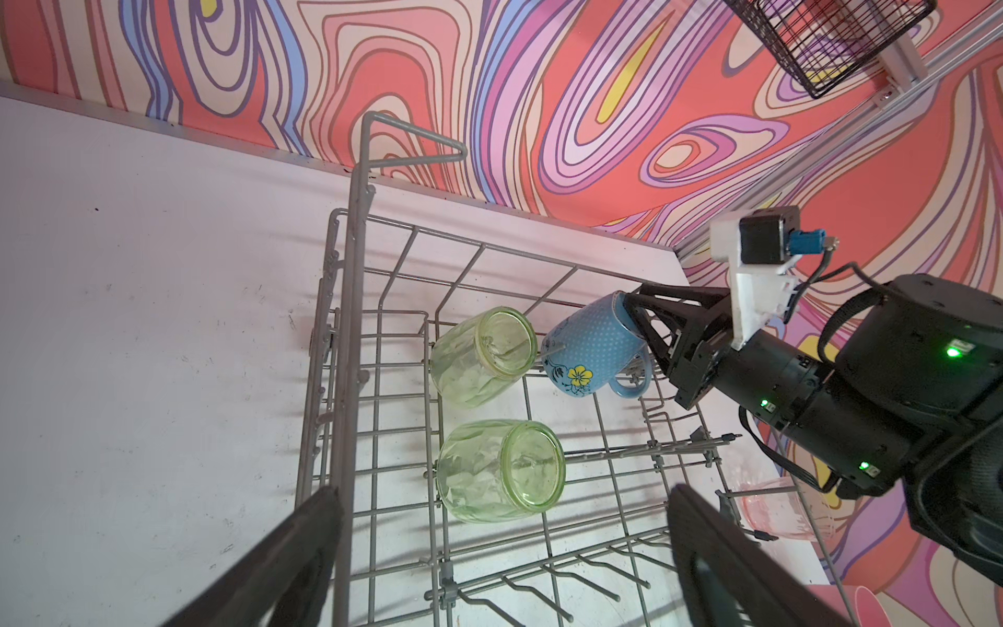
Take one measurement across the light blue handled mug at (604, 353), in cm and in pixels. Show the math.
Actual span ≈ 10.5 cm
Opposite edges: (550, 378), (642, 337)
Apparent span = √((642 - 550)² + (378 - 337)²) = 101 px
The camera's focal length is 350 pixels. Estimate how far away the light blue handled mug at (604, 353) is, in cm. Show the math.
Depth = focal length × actual span / apparent span = 350 × 10.5 / 101 = 36.4 cm
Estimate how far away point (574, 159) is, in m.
0.60
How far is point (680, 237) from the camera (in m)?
0.88
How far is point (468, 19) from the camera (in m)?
0.40
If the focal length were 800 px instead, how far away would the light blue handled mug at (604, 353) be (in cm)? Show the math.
Depth = focal length × actual span / apparent span = 800 × 10.5 / 101 = 83.2 cm
